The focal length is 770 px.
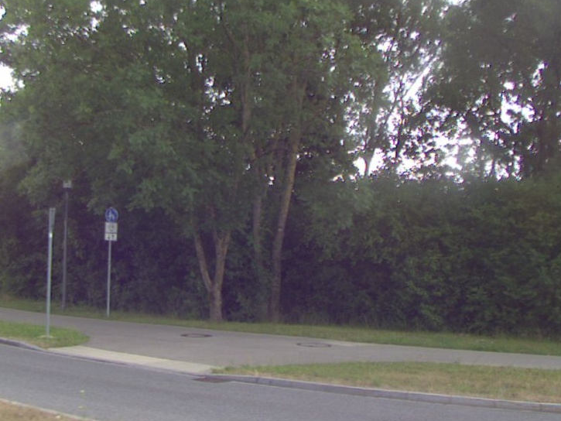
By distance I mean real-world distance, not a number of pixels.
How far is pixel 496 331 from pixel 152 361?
34.9ft

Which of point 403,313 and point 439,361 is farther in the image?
point 403,313

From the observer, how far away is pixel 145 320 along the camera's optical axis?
2090cm

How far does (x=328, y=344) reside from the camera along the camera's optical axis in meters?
16.7

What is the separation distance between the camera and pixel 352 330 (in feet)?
64.8

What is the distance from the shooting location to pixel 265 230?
26.7 metres

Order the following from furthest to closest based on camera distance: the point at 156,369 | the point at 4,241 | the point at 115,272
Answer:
the point at 4,241
the point at 115,272
the point at 156,369

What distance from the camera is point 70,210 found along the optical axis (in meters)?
26.9

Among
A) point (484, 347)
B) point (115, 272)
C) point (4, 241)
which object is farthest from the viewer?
point (4, 241)

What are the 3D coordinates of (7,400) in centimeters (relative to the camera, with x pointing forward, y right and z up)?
(743, -279, -186)

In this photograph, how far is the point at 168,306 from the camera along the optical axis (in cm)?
2527

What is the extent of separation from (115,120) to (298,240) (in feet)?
31.0

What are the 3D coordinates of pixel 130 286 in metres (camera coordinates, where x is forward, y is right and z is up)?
(25.84, -5.15, -2.49)

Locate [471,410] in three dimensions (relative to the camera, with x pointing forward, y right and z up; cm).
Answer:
(960, 228, -235)

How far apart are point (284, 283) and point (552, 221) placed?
28.5 feet

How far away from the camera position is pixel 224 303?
24.4 m

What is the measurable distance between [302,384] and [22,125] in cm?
959

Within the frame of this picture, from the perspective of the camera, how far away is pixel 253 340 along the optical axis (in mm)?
16794

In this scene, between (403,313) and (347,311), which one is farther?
(347,311)

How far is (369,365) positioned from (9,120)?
1109 cm

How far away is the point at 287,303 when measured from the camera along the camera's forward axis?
89.3ft

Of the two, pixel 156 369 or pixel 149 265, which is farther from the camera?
pixel 149 265

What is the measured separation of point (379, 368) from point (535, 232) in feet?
28.1
